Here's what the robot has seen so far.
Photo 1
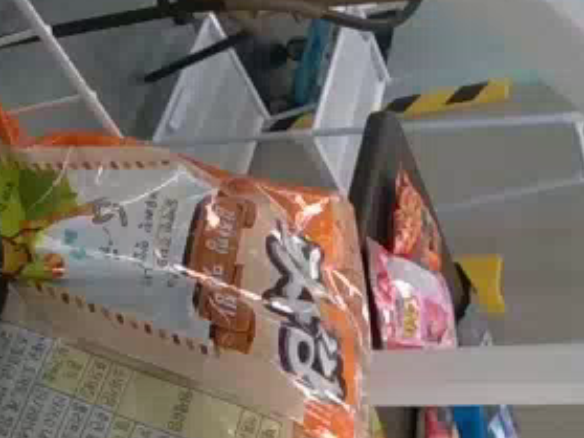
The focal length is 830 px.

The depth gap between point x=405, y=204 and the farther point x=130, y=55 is 0.71 m.
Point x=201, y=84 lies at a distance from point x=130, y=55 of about 0.22 m.
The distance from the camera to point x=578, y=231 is 1.72 m.
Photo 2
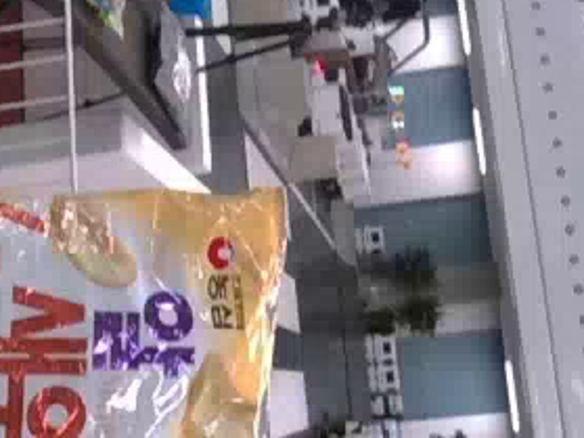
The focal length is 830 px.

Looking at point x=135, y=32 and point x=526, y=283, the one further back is point x=135, y=32.
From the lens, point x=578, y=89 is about 0.44 m away.
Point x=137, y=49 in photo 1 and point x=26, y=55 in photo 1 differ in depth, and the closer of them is point x=26, y=55 in photo 1.
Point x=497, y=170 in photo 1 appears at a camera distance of 1.84 m.
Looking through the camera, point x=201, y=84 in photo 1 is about 2.20 m away.
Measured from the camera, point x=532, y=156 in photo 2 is 0.43 m away.
